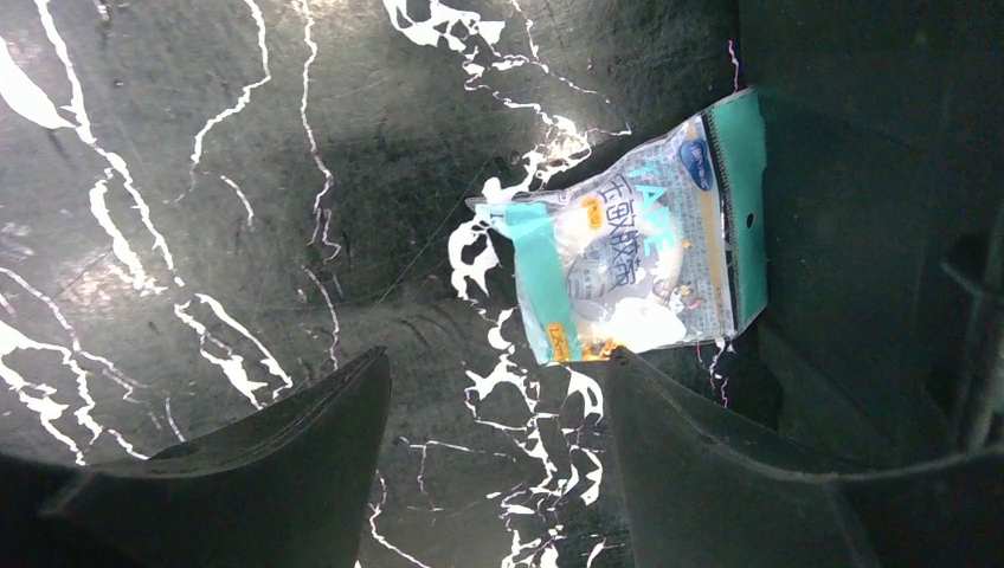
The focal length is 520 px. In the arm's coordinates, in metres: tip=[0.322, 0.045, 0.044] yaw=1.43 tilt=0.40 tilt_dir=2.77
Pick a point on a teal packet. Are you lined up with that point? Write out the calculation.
Teal packet: at (639, 266)
Going straight down, the gripper lands at: (470, 300)
Offset right in the picture ≈ 0.051 m
Offset up in the picture ≈ 0.018 m
Picture right, in the arm's axes = (cos(yaw), sin(yaw)) = (cos(1.43), sin(1.43)) = (0.140, 0.990)
Picture up, in the arm's axes = (-sin(yaw), cos(yaw)) = (-0.990, 0.140)
Move = offset right · picture right + offset up · picture up = 0.051 · (0.140, 0.990) + 0.018 · (-0.990, 0.140) = (-0.011, 0.053) m
New position = tip + move = (0.322, 0.045) + (-0.011, 0.053) = (0.311, 0.098) m
Distance to move = √((-0.011)² + 0.053²) = 0.054 m
Lined up (within 0.02 m)? 0.054 ≥ 0.02, so no
